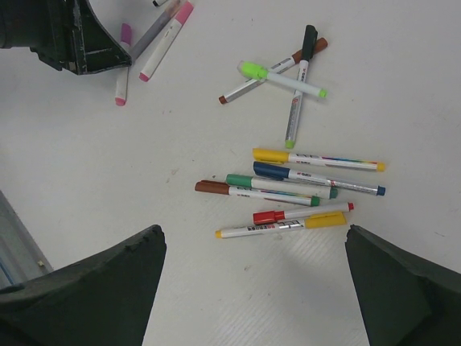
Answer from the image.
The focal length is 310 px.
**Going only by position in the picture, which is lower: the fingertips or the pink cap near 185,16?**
In the picture, the fingertips appear lower than the pink cap near 185,16.

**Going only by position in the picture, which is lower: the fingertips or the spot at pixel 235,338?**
The spot at pixel 235,338 is lower in the picture.

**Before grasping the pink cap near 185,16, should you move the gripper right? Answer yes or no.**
No

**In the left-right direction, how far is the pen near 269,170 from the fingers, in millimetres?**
12 mm right, roughly.

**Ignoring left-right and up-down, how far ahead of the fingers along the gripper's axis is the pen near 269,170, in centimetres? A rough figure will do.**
Roughly 16 cm ahead of the tips.

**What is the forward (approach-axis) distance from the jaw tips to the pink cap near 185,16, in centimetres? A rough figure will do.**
Around 37 cm forward.

